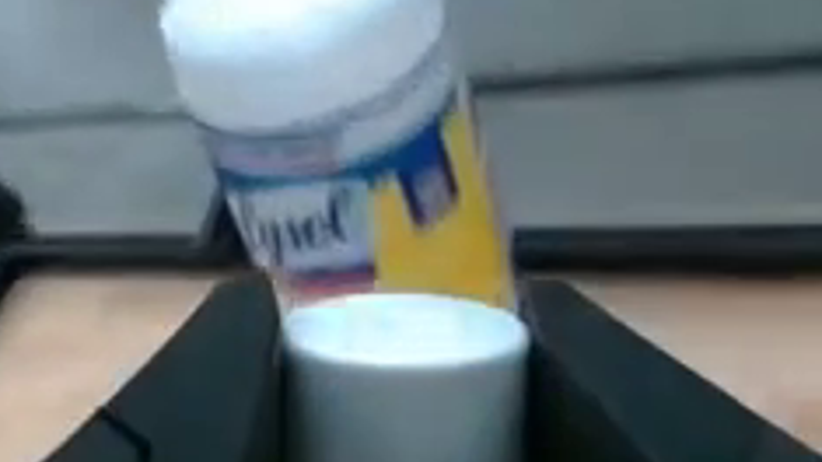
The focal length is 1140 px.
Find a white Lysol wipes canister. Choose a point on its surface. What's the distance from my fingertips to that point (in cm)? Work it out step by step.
Where the fingertips would meet: at (403, 327), depth ≈ 10.9 cm
White Lysol wipes canister: at (309, 54), depth ≈ 38.5 cm
Forward = object depth − fingertip depth = 38.5 − 10.9 = 27.6 cm
Right of the fingertips ≈ -0.5 cm
Down from the fingertips ≈ -4.5 cm
Distance = √(forward² + right² + down²) = √(27.6² + (-0.5)² + (-4.5)²) = 28.0 cm
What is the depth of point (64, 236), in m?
0.70
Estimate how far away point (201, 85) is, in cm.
40.5
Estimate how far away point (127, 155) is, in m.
2.55
